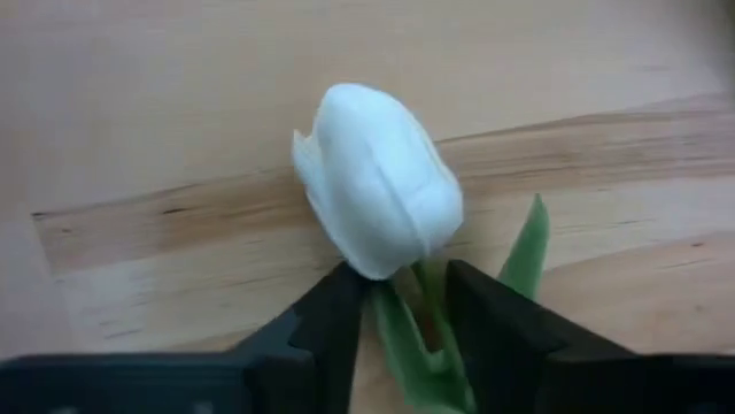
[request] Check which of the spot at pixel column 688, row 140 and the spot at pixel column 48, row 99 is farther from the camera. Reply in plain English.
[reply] Farther: the spot at pixel column 688, row 140
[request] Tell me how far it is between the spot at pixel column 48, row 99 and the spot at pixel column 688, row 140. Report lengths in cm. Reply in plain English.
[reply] roughly 18.0 centimetres
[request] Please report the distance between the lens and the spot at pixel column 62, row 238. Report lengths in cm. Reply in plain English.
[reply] It's roughly 9.8 centimetres from the lens.
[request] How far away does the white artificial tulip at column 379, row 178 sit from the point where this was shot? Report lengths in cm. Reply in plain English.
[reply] The white artificial tulip at column 379, row 178 sits about 8.4 centimetres away.
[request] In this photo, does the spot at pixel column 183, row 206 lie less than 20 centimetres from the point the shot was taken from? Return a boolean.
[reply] True
